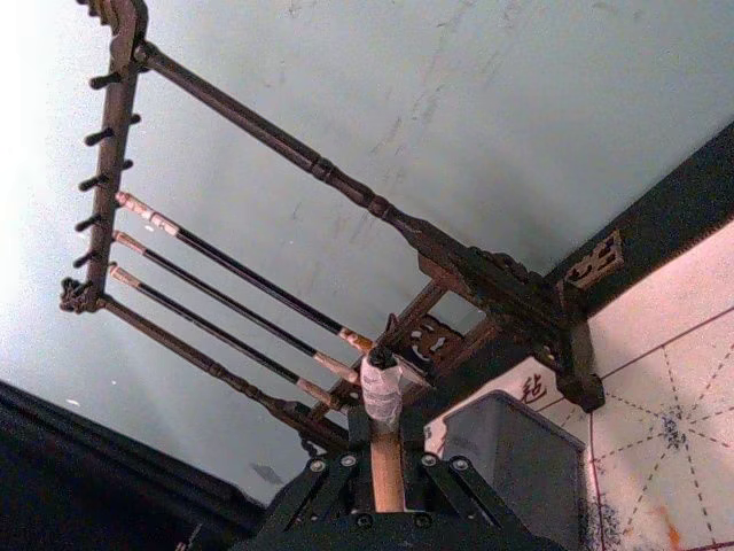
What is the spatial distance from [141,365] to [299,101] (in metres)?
0.561

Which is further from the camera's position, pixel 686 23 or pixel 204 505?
pixel 204 505

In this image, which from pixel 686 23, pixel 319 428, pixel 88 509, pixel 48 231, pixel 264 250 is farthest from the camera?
pixel 88 509

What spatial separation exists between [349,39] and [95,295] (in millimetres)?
313

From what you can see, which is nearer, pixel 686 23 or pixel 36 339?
pixel 686 23

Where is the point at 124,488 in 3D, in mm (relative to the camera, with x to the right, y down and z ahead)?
(-482, 427, 899)

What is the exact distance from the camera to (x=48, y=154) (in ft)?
1.593

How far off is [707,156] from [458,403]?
26.4 centimetres

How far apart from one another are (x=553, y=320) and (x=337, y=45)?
0.245 metres

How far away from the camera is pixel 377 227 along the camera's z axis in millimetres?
424

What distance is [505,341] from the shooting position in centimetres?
39.1

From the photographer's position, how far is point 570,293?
0.315 meters

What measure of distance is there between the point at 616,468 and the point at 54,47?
532 millimetres

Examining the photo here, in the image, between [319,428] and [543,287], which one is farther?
[319,428]

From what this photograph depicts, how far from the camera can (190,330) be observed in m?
0.614

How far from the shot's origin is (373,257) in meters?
0.449

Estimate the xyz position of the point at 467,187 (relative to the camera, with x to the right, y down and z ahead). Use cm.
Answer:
(8.5, -7.3, 37.2)

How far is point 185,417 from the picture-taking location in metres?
0.811

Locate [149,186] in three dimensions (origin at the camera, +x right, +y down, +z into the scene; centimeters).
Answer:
(-22.4, -9.3, 46.9)

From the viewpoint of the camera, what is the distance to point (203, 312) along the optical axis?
576mm

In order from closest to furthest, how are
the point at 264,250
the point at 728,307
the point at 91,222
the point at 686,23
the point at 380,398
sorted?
the point at 380,398, the point at 728,307, the point at 686,23, the point at 91,222, the point at 264,250

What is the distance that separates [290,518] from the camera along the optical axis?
0.407 ft

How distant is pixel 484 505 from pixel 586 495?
0.130m
